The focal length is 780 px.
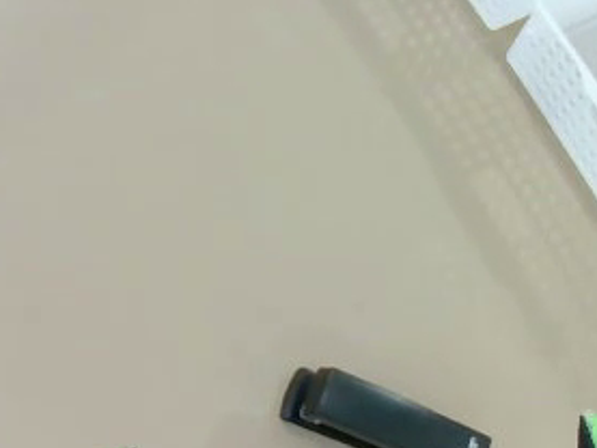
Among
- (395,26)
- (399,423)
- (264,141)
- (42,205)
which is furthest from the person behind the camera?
(395,26)

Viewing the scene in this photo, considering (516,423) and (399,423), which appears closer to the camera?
(399,423)

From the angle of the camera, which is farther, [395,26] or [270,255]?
[395,26]

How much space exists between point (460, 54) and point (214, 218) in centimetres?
22.0

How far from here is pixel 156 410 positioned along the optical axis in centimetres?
43.2

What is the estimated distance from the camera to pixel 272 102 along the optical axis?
0.506 meters

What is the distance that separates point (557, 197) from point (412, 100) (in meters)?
0.123

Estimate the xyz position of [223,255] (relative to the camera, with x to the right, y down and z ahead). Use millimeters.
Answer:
(-45, 19, 468)

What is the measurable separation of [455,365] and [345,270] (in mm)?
91

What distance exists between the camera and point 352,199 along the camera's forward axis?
49.8cm

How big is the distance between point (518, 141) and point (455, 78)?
63mm

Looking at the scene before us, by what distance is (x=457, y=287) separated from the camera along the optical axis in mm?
494

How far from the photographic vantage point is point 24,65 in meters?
0.478

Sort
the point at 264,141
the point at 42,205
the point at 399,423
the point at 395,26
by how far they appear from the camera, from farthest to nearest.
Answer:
1. the point at 395,26
2. the point at 264,141
3. the point at 42,205
4. the point at 399,423

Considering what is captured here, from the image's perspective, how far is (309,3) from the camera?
536 millimetres

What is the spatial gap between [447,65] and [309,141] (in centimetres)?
12.3

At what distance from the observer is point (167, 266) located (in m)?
0.459

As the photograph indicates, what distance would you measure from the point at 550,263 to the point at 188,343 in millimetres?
249

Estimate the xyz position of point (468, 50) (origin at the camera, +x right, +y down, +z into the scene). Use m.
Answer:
(0.124, -0.127, 0.554)

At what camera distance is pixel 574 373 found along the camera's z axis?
0.494 meters

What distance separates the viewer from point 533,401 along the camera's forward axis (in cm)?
48.1

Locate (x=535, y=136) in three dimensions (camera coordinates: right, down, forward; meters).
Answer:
(0.170, -0.063, 0.543)

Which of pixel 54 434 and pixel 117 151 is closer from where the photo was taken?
pixel 54 434
